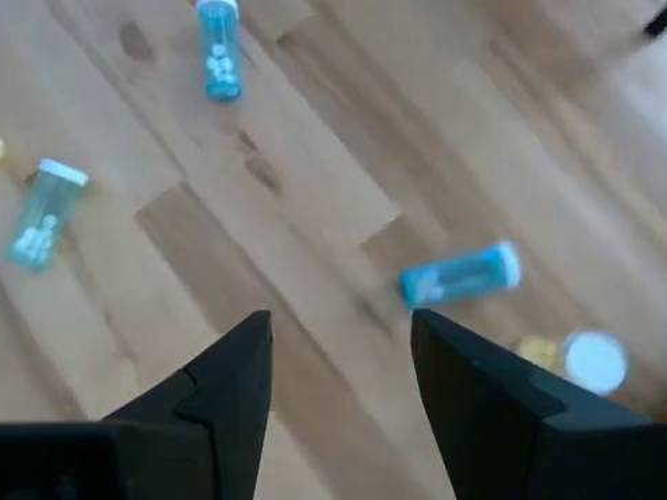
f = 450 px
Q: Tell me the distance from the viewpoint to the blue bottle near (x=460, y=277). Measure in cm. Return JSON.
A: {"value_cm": 26.0}
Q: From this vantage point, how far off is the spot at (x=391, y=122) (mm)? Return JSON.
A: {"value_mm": 287}
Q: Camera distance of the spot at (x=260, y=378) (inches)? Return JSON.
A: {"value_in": 3.4}
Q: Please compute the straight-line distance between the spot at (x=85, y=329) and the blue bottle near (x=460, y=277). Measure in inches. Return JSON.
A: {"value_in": 8.7}
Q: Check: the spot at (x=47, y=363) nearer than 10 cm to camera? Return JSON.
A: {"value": false}
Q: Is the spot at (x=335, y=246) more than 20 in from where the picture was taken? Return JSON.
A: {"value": false}
